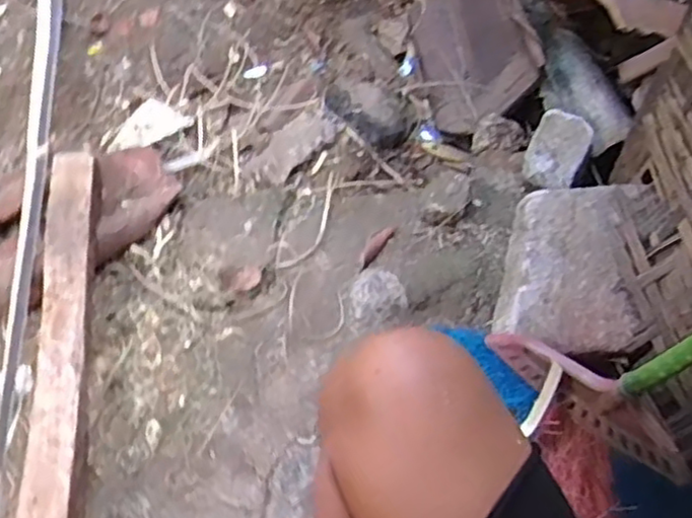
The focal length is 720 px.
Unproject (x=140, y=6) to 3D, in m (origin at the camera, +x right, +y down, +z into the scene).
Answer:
(-0.358, -0.441, 1.273)

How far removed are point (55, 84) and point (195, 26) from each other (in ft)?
0.820

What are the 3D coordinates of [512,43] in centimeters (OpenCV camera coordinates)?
(24.3, -31.4, 104.1)

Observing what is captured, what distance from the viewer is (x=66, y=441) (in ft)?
2.586

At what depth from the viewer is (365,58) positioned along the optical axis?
1.201 meters

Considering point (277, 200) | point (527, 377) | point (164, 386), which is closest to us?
point (527, 377)

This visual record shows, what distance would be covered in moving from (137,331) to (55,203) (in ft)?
0.778

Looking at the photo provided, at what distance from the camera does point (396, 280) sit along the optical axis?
0.909m

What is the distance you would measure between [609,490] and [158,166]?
0.744 metres

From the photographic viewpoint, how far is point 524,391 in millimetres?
796

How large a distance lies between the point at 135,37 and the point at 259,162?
369 millimetres

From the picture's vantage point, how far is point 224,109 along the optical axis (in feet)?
3.776

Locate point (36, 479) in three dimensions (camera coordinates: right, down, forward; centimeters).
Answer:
(-32.6, 23.3, 76.3)

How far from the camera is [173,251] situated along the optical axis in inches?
39.17

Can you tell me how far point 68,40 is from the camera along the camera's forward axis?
122.5 centimetres

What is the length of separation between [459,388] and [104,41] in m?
1.029

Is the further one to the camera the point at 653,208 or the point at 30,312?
the point at 30,312

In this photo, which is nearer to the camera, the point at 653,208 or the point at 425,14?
the point at 653,208

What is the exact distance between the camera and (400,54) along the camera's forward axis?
1.208m

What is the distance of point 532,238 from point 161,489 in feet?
1.671

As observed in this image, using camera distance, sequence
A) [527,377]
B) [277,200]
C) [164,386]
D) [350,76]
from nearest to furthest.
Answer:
[527,377] < [164,386] < [277,200] < [350,76]

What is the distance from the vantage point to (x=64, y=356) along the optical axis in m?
0.856

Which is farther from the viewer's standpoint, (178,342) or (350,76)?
(350,76)
